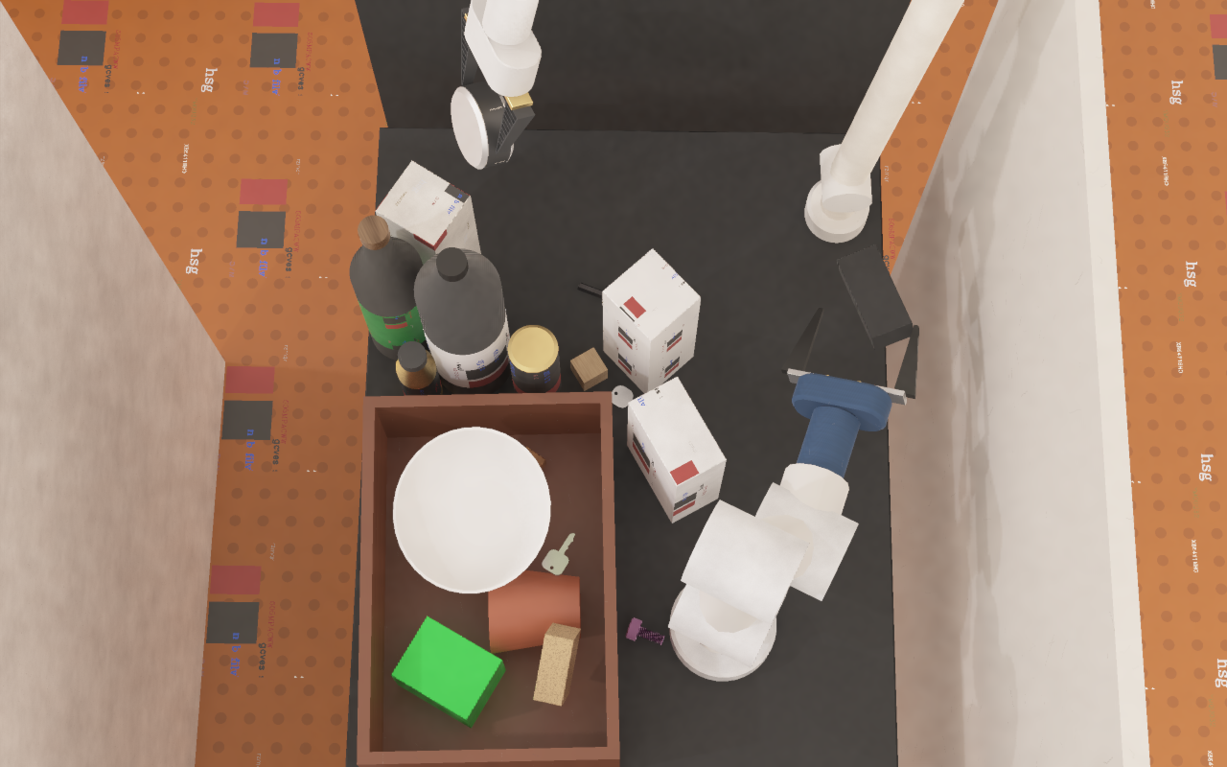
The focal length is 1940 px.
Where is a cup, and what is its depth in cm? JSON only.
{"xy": [532, 609], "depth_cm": 199.6}
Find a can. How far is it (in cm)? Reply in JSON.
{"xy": [534, 360], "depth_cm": 202.6}
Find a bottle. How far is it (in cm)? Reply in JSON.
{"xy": [417, 370], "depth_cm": 203.5}
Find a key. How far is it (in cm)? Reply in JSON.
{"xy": [558, 558], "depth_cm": 203.2}
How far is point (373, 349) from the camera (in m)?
2.170
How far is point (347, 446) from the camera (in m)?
3.112
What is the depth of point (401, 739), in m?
2.040
